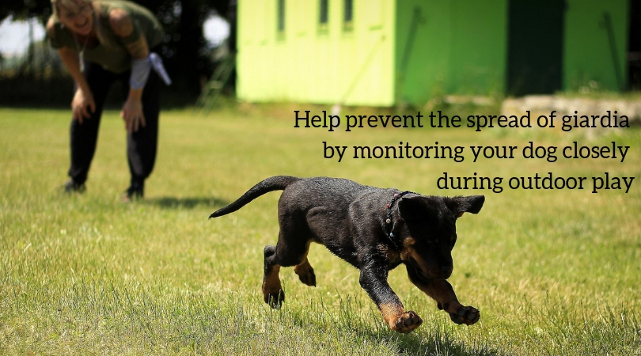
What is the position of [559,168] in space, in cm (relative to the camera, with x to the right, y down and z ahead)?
(349, -13, 1123)

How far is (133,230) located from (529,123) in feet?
35.6

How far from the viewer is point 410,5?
18.3 metres

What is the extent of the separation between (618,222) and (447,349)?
4.41m

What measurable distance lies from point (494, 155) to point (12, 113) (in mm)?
14083

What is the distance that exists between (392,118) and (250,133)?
3443 mm

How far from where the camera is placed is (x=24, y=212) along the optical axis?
6.45 m

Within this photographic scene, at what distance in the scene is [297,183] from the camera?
3.94m

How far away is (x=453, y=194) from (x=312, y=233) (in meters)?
5.64

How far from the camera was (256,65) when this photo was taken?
26.0 m

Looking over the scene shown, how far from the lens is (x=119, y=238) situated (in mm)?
5699

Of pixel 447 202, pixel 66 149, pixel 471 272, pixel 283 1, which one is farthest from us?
pixel 283 1

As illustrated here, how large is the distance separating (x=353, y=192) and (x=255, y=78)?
22699mm

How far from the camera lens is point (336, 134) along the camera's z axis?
17.1 meters

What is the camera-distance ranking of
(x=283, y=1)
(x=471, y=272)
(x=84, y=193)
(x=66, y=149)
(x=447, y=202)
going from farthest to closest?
(x=283, y=1)
(x=66, y=149)
(x=84, y=193)
(x=471, y=272)
(x=447, y=202)

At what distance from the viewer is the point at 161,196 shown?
8086mm

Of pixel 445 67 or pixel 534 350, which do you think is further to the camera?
pixel 445 67

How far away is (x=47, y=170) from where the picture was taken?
9617mm

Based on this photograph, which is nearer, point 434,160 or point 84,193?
point 84,193

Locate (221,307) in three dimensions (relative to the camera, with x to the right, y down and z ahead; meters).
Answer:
(-0.51, 0.67, 3.96)

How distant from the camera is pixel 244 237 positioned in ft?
20.3

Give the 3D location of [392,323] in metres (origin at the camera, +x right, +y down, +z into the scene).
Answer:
(0.29, 0.59, 3.14)

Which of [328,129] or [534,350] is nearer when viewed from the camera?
[534,350]
